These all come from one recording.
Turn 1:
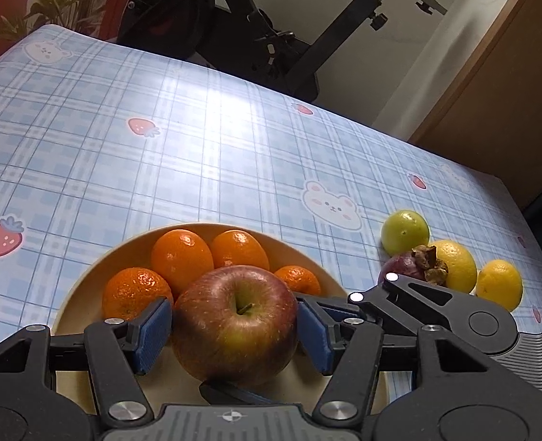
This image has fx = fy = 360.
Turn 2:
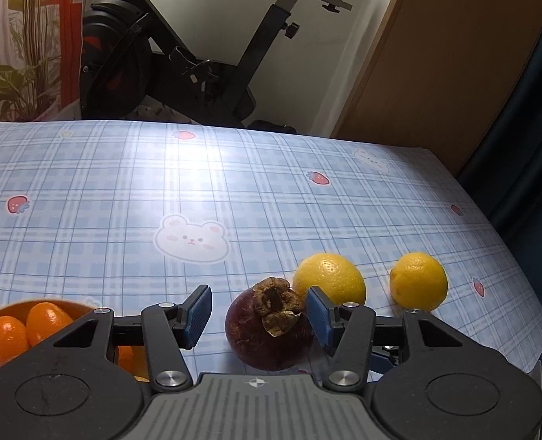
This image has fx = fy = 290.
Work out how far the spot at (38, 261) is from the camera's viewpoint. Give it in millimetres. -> ~187 mm
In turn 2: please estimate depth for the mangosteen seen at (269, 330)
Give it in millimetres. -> ~163 mm
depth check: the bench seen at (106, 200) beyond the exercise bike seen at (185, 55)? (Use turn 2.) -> no
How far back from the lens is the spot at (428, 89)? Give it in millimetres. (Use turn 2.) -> ~494 mm
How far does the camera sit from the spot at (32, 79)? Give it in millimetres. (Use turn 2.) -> ~566 mm
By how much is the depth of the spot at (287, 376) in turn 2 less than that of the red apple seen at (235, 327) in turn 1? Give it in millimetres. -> 78 mm
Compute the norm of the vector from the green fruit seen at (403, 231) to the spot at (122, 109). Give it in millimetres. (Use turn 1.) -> ~279 mm
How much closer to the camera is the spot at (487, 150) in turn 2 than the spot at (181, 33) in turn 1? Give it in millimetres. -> 469 mm
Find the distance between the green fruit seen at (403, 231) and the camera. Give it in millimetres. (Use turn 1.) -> ~307 mm
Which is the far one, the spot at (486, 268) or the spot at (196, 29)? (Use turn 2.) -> the spot at (196, 29)
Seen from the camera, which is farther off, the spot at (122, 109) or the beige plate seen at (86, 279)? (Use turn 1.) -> the spot at (122, 109)
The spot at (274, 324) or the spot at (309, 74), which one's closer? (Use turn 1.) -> the spot at (274, 324)
